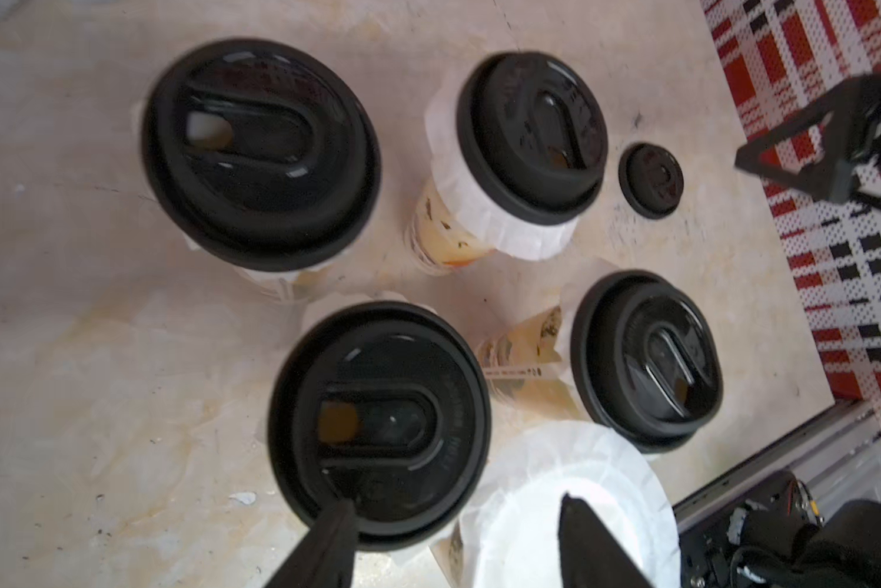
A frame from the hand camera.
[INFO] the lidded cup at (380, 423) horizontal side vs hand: left
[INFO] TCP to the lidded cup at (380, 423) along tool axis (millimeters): 49
